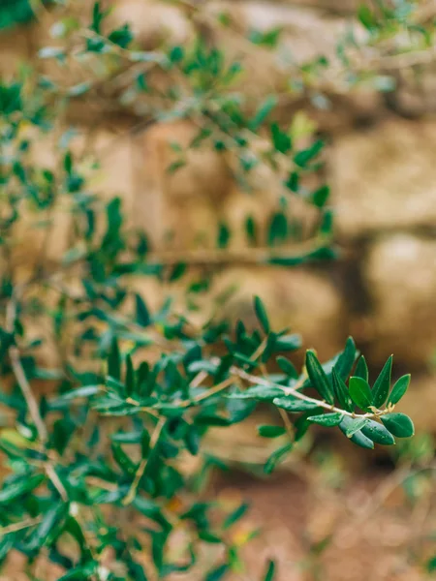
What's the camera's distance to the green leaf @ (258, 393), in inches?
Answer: 24.3 in
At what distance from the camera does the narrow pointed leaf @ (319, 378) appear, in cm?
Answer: 59.9 cm
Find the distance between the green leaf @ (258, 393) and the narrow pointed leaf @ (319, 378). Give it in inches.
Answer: 1.9 in
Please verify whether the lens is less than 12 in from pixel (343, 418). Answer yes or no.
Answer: No
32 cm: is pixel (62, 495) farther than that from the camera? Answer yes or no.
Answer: Yes
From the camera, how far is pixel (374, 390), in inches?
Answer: 22.3 in
